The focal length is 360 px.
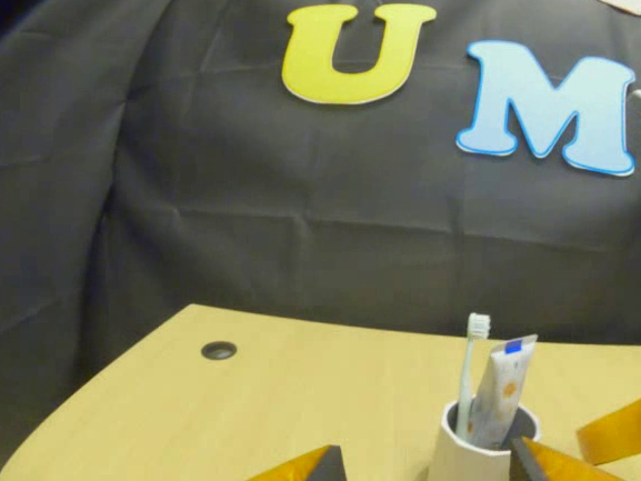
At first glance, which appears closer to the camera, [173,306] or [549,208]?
[549,208]

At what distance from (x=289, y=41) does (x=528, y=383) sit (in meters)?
0.949

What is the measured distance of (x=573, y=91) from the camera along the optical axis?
580 millimetres

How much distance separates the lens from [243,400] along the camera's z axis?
1.223 feet

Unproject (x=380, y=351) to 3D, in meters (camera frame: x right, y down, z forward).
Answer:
(0.086, 0.192, 0.512)

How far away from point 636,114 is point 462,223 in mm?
531

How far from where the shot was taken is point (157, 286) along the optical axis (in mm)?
918

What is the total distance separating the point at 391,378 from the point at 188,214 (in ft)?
2.195

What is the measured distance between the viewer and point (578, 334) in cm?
63.4

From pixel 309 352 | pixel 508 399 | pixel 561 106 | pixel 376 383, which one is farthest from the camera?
pixel 561 106

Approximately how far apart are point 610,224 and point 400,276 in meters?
0.498

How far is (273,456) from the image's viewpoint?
283mm

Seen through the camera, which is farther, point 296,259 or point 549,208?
point 296,259

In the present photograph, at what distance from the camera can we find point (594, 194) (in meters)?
0.594

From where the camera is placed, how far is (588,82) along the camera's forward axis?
563 millimetres

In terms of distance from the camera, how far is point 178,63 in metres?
0.832

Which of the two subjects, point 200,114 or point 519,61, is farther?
point 200,114

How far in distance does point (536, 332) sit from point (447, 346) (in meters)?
0.306

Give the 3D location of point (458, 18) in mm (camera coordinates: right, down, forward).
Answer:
(256, -609, 638)

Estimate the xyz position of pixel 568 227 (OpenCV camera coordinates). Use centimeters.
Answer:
(51.7, -4.8, 62.2)

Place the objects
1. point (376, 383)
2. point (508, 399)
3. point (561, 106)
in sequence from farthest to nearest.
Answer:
point (561, 106)
point (376, 383)
point (508, 399)

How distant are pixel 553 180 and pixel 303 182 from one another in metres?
0.539

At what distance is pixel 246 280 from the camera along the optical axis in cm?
83.8
